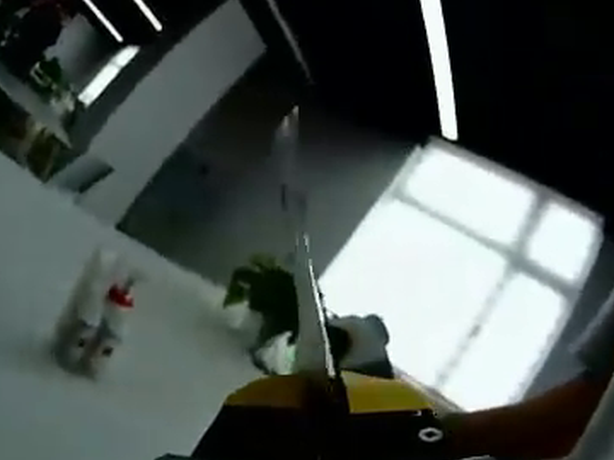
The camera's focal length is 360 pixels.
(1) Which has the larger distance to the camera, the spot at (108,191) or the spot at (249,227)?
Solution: the spot at (249,227)
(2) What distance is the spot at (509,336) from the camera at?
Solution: 2.15 m
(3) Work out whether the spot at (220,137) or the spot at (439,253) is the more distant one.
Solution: the spot at (220,137)
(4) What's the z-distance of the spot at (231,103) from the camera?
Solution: 4.03 m
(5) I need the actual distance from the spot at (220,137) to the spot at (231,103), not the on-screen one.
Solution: 0.53 m
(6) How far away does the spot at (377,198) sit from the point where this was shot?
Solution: 2.93 m
